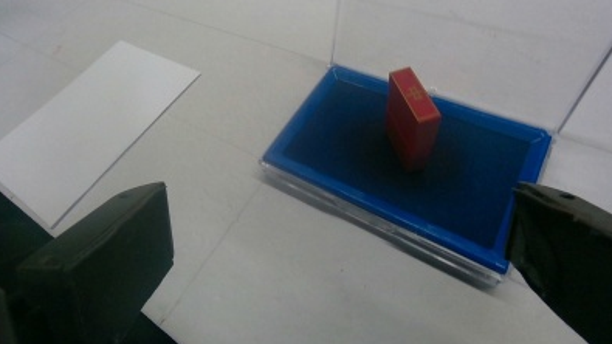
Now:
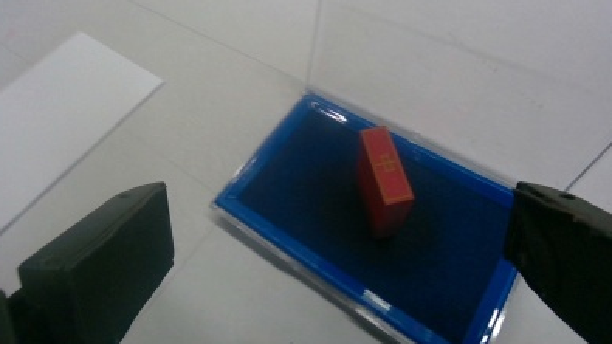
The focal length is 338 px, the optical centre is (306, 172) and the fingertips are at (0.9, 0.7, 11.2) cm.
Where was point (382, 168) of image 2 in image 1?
[412, 97]
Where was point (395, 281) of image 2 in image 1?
[430, 204]
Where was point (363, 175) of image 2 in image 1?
[393, 116]
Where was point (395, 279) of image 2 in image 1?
[430, 203]
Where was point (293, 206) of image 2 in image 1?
[332, 155]
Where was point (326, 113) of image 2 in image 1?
[351, 82]
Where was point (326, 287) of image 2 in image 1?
[368, 219]
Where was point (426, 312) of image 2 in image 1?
[460, 225]
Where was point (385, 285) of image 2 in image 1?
[421, 209]
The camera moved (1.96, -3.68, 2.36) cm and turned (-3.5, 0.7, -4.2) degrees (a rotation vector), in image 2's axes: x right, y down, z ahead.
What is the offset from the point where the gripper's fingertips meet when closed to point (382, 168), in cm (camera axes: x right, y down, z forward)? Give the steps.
Same point in image 1: (412, 97)
Lens distortion: small
With the camera's turn undone = (412, 97) rotated by (3.5, -0.7, 4.2) degrees = (415, 83)
Parallax in y = 83 - 168 = -85 px
Pixels from centre = 83 - 172 = -89 px
Depth = (focal length × move down - pixels from centre × move ahead) / parallax = (338 × (-3.68) - (-89) × 2.36) / (-85) = (-1243.84 - (-210.04)) / (-85) = -1033.8 / (-85) = 12.2 cm
Right of the camera = (x - centre x) × depth / focal length = (382 - 306) × 12.2 / 338 = 2.7 cm
Down from the camera = (y - centre y) × depth / focal length = (168 - 172) × 12.2 / 338 = -0.1 cm
Offset = (right, down, depth) - fingertips = (2.7, -0.1, 12.2) - (0.9, 0.7, 11.2) = (1.8, -0.8, 1.0) cm
Between the fingers? maybe
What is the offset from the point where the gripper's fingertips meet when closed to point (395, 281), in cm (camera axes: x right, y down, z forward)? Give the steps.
Same point in image 1: (430, 204)
Lens distortion: small
With the camera's turn undone = (430, 204) rotated by (3.5, -0.7, 4.2) degrees = (423, 192)
Parallax in y = 192 - 281 = -89 px
Pixels from centre = 192 - 172 = 20 px
Depth = (focal length × move down - pixels from centre × move ahead) / parallax = (338 × (-3.68) - 20 × 2.36) / (-89) = (-1243.84 - 47.2) / (-89) = -1291.04 / (-89) = 14.5 cm
Right of the camera = (x - centre x) × depth / focal length = (395 - 306) × 14.5 / 338 = 3.8 cm
Down from the camera = (y - centre y) × depth / focal length = (281 - 172) × 14.5 / 338 = 4.7 cm
Offset = (right, down, depth) - fingertips = (3.8, 4.7, 14.5) - (0.9, 0.7, 11.2) = (2.9, 4.0, 3.3) cm
Between the fingers? no
